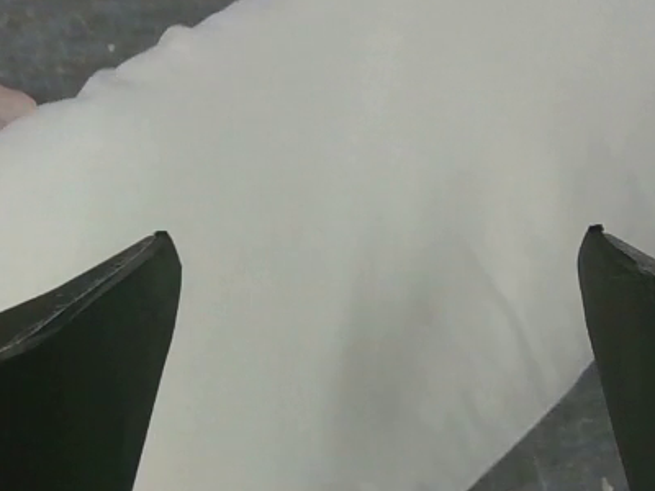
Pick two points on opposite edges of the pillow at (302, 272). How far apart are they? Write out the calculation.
Real span: about 24.2 cm
Edge pixels: (135, 58), (469, 487)
Apparent span = sqrt((469 - 135)^2 + (487 - 58)^2) = 544 px
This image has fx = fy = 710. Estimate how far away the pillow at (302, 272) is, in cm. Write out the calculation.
Depth = focal length * real span / apparent span = 710 * 24.2 / 544 = 31.6 cm
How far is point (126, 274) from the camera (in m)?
0.119
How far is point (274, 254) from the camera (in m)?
0.278
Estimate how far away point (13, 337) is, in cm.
9.0
